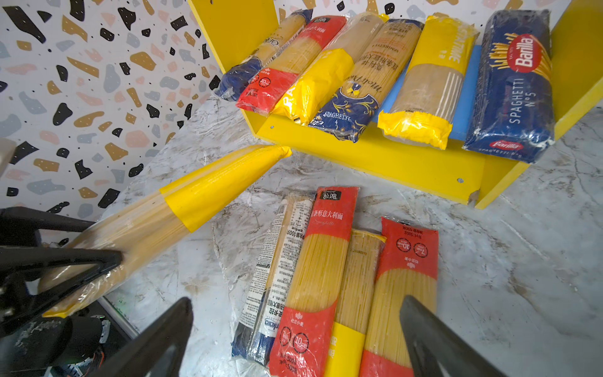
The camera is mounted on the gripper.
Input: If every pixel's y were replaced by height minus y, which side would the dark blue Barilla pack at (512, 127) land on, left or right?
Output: Right.
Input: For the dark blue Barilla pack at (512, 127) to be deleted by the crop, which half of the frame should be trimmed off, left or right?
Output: Right.
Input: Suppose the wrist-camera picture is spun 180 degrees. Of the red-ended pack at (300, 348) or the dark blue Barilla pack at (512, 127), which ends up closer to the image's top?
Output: The red-ended pack.
